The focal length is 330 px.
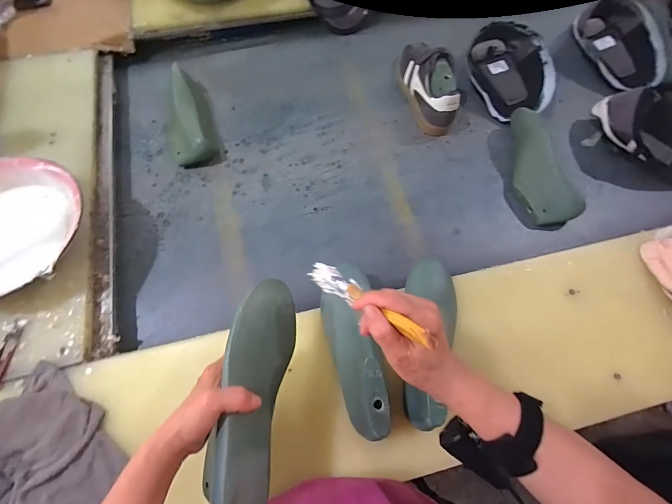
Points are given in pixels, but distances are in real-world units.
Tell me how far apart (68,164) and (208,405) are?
0.586 m

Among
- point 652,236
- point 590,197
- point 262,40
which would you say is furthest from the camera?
point 262,40

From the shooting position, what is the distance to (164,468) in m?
0.321

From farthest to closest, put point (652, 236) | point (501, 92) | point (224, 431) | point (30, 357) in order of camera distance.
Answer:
point (501, 92), point (652, 236), point (30, 357), point (224, 431)

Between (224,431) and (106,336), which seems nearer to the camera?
(224,431)

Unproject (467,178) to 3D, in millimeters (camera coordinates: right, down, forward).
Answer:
(278, -157, 698)

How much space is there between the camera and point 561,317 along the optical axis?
0.568 m

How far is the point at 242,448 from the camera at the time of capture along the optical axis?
0.346 metres

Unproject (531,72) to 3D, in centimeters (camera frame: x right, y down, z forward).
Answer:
(43.0, -39.5, 72.6)

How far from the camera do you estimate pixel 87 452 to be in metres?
0.455

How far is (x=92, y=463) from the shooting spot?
17.82 inches

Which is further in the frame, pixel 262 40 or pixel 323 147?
pixel 262 40

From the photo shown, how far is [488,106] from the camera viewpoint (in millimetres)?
736

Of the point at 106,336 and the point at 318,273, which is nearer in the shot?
the point at 318,273

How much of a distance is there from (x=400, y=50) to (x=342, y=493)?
0.859 metres

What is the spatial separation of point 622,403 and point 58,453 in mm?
825

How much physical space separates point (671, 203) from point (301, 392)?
753mm

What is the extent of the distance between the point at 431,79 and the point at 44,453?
0.886 meters

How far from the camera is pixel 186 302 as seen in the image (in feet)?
2.011

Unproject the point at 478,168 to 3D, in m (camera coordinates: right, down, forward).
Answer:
(0.304, -0.178, 0.704)

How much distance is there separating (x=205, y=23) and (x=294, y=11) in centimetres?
21.5

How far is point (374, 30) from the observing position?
31.25 inches

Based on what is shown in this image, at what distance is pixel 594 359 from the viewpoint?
0.542m
